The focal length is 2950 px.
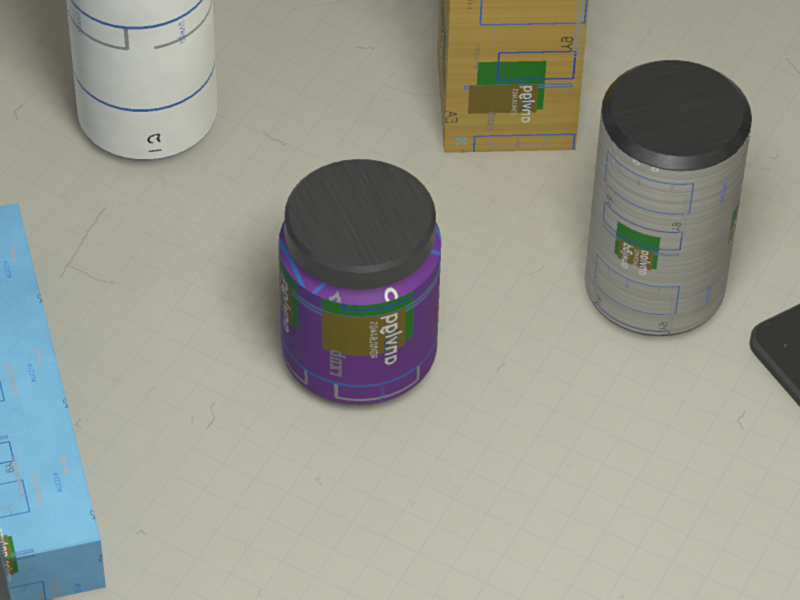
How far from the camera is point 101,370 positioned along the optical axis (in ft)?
4.417

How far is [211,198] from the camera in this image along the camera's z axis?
1414 millimetres

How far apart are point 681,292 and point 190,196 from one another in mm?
245

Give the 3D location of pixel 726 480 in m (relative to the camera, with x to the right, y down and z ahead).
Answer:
(0.145, 0.080, 1.312)

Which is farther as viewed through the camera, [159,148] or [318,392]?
[159,148]

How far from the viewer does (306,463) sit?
1.315m

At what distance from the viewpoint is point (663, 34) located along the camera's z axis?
1.489 m

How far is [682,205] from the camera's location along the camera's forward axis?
128.9 centimetres

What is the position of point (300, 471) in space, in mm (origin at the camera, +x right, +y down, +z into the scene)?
(-44, 76, 1312)

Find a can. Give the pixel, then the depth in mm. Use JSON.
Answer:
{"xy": [666, 196], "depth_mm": 1285}

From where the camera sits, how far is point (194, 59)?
138.5cm

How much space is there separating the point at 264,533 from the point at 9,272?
0.557 feet

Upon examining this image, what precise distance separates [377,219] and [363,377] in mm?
78

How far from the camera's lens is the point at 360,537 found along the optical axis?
1.290m

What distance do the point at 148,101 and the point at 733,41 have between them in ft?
0.999

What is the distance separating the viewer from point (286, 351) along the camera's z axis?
133.3 cm

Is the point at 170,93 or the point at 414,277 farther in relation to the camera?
the point at 170,93
